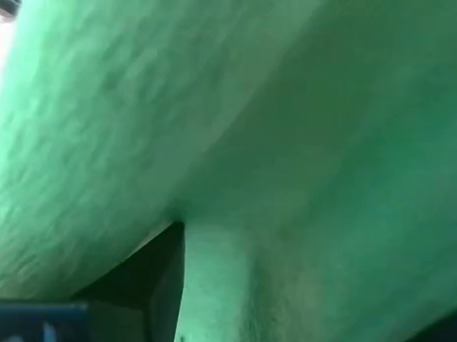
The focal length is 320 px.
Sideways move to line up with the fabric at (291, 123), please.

0.6 inches right

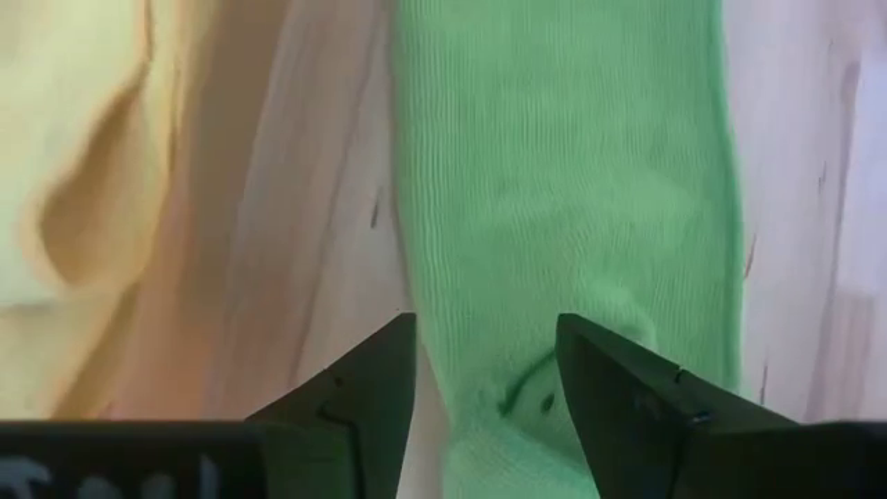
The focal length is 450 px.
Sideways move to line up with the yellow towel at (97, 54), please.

4.7 inches left

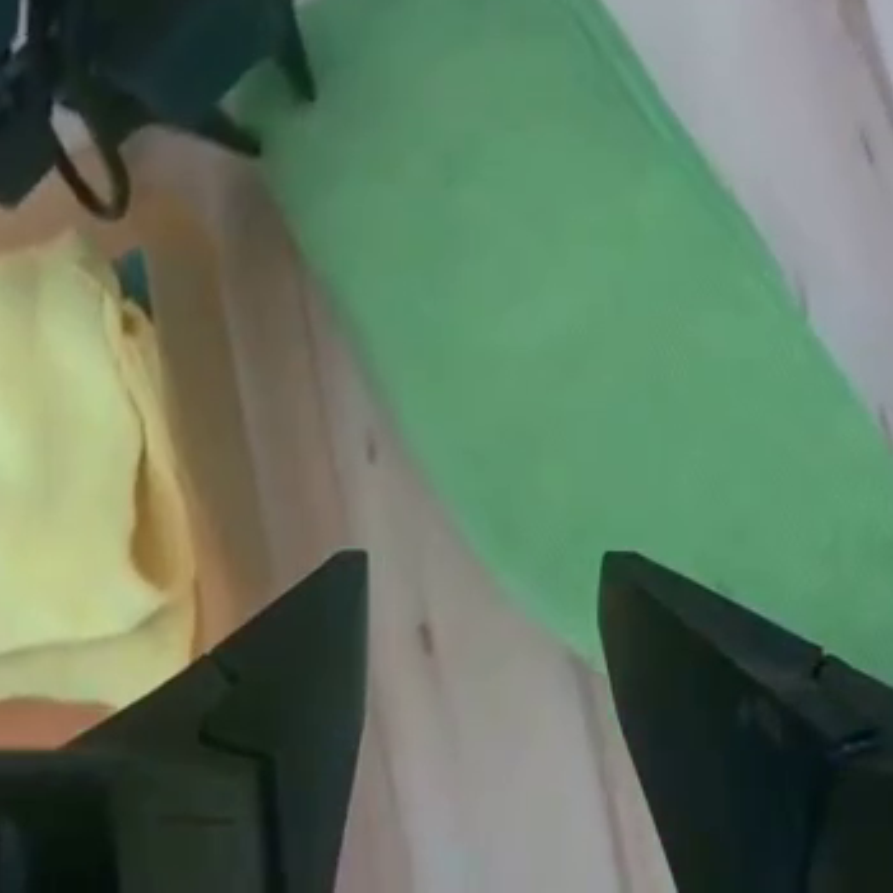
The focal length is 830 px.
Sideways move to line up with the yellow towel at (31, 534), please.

6.0 inches left

